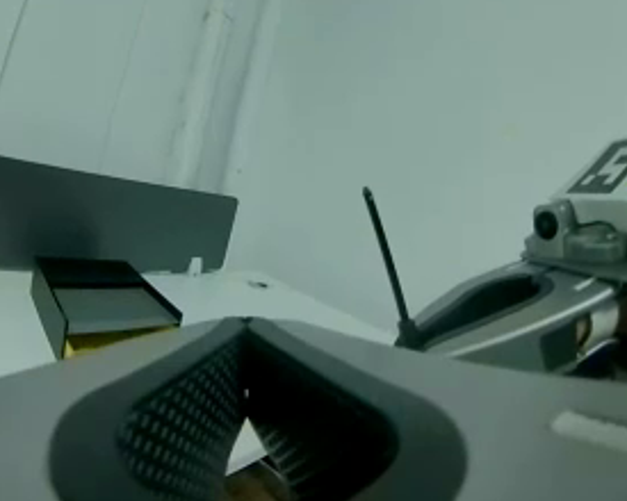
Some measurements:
point (254, 128) camera distance	1051 millimetres
farthest of point (448, 33) and point (270, 144)	Point (270, 144)
point (502, 71) z-depth	843 millimetres
range to point (450, 5)	885 millimetres
point (42, 260) depth from viewpoint	541 millimetres
depth to point (158, 256)	876 millimetres
